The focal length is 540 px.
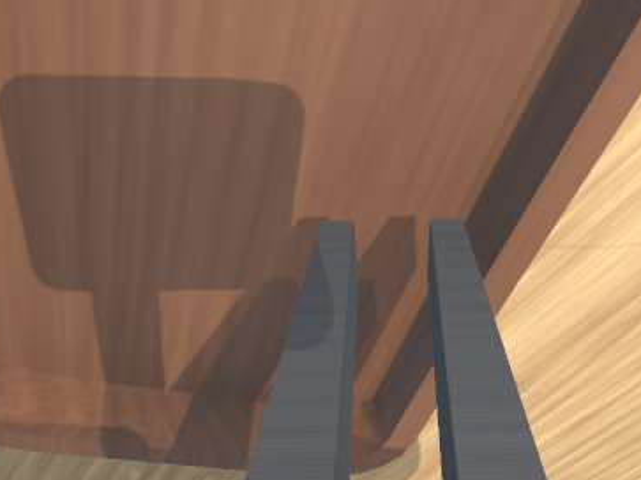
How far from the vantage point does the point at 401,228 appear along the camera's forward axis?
4.76 inches

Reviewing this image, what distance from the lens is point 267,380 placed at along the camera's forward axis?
6.23 inches

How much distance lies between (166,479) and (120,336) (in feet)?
0.257

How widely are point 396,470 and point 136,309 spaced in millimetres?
112

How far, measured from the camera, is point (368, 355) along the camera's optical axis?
0.493ft

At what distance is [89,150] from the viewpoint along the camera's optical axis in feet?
0.367

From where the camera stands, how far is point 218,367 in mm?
155

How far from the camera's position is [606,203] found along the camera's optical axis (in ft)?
0.385

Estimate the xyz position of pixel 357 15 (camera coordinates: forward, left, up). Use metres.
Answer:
(0.091, -0.006, 0.038)

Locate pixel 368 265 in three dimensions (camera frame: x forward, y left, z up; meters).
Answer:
(0.129, -0.012, -0.006)

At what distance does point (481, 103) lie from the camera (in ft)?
0.328

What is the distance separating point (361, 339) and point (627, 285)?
0.072 m

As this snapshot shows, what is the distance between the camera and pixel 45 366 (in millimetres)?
156
